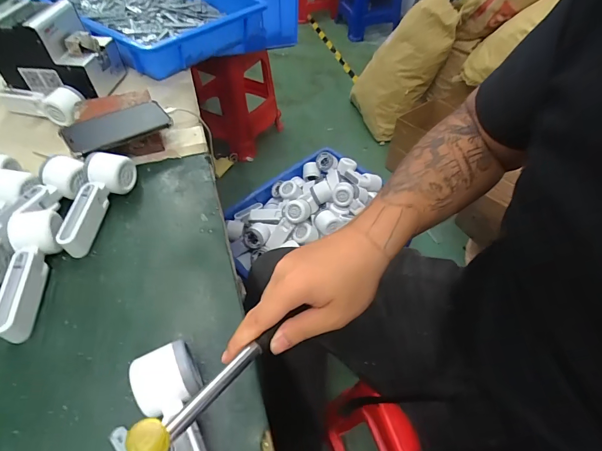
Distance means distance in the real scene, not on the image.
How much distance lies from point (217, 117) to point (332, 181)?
71.8 cm

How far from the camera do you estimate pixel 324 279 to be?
0.987 feet

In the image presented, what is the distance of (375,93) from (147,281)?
1.591 meters

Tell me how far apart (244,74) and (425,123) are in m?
0.895

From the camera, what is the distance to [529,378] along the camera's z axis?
34.1cm

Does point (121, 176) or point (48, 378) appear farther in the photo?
point (121, 176)

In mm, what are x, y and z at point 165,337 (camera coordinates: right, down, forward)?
(-159, 132, 410)

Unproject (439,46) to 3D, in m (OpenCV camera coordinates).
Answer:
(0.625, -0.813, 1.582)

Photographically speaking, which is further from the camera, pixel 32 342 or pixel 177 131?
pixel 177 131

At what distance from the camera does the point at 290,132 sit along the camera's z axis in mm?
1890

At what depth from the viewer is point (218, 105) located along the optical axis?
1959mm

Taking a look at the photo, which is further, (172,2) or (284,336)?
(172,2)

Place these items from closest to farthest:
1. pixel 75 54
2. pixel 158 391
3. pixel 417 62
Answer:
pixel 158 391
pixel 75 54
pixel 417 62

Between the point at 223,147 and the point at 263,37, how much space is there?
557mm

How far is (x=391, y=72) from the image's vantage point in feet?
5.509

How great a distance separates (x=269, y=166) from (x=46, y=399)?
154.6cm

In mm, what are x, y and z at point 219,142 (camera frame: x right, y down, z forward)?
(-381, -388, 1630)

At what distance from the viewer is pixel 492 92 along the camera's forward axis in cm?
36.1

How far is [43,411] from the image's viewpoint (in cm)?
35.6

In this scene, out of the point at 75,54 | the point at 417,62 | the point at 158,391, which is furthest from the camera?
the point at 417,62

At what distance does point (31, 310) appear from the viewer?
404 millimetres

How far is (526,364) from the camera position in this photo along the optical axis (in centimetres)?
34.7

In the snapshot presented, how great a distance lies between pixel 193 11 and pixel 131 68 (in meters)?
0.274
